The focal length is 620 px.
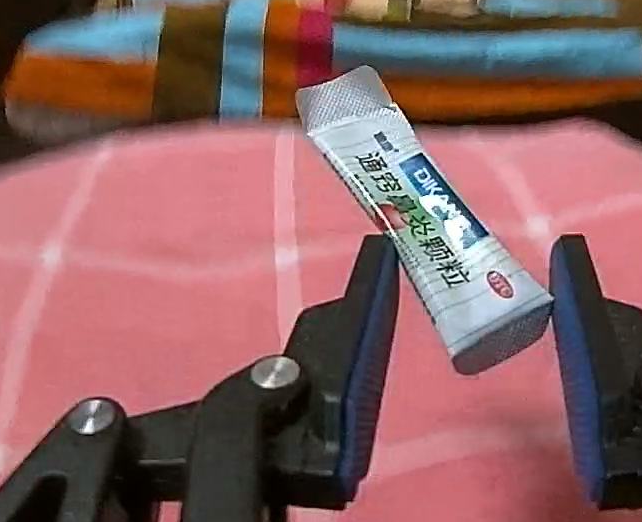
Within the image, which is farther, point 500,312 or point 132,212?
point 132,212

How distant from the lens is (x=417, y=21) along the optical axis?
26.01 inches

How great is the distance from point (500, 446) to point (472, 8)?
753mm

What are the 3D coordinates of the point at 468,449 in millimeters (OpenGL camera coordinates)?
(41, -58, -176)

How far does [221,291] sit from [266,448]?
0.168m

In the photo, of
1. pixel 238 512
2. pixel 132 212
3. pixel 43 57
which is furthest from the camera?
pixel 43 57

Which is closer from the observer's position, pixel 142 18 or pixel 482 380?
pixel 482 380

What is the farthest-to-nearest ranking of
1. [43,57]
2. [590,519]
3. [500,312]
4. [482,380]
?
[43,57], [482,380], [590,519], [500,312]

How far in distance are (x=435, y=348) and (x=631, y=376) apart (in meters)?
0.132

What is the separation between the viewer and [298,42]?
639 millimetres

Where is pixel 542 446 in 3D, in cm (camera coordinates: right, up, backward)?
(6.3, -5.9, -17.3)

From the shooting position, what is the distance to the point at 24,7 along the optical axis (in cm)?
133.1

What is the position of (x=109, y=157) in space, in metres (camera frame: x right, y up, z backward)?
(-0.118, 0.050, -0.324)

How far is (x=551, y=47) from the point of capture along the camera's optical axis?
2.147 feet

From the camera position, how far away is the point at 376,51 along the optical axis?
0.642 metres

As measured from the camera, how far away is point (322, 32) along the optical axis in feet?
2.102

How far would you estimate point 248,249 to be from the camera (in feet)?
0.855

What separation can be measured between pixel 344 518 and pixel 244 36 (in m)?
0.567

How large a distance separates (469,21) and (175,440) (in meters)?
0.689

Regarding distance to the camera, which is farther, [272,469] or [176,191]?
[176,191]

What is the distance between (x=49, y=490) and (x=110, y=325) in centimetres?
16.3

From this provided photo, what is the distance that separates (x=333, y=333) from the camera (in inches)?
3.87

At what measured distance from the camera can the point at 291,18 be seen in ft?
2.108
